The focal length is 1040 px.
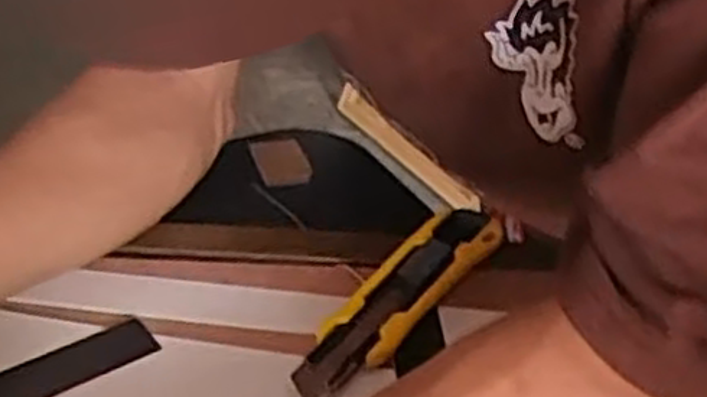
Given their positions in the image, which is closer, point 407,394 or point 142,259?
point 407,394

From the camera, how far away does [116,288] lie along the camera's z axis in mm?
493

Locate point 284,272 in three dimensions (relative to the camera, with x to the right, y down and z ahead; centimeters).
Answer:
(-3.4, 3.6, 52.0)

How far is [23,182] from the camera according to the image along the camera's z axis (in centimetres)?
46.7

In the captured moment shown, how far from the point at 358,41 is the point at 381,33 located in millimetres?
16

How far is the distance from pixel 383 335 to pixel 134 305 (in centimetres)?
11.7

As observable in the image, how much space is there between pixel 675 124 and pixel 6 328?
0.294 meters

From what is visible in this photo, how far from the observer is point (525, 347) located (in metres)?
0.389

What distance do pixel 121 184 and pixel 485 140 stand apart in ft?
0.613

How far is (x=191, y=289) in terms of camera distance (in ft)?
1.632

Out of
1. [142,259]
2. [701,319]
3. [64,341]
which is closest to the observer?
[701,319]

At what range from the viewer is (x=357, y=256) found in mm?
534

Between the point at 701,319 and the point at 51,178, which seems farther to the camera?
the point at 51,178

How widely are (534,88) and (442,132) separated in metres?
0.081

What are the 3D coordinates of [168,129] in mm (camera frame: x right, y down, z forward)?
(-93, -35, 521)

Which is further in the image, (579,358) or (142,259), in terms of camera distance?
(142,259)

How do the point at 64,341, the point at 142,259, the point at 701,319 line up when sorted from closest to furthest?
the point at 701,319 < the point at 64,341 < the point at 142,259

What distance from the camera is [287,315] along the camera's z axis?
0.492m

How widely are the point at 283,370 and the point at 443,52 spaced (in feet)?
0.540

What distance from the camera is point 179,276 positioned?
505mm

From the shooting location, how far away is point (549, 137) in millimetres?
481

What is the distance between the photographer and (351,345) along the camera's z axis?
0.458 m

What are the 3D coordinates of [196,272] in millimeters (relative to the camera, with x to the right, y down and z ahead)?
(-76, 36, 510)
